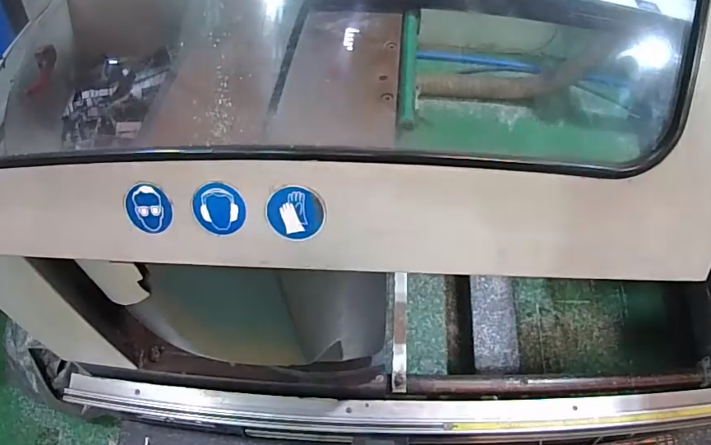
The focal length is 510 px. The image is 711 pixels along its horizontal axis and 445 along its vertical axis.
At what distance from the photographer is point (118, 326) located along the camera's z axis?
1072 millimetres

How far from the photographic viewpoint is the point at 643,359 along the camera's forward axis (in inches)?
63.37

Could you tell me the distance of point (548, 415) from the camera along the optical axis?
994 mm

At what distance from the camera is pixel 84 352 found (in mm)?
971

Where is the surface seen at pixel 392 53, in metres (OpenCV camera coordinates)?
(0.042, -0.219, 0.630)

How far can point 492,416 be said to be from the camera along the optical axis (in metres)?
1.005

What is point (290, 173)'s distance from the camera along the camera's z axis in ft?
1.278

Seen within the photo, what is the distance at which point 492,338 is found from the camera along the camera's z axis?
1474mm

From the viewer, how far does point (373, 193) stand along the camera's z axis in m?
0.397

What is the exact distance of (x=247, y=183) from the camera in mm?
396

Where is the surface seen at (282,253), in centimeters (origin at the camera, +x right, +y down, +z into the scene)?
(-6.2, 2.5, 42.8)
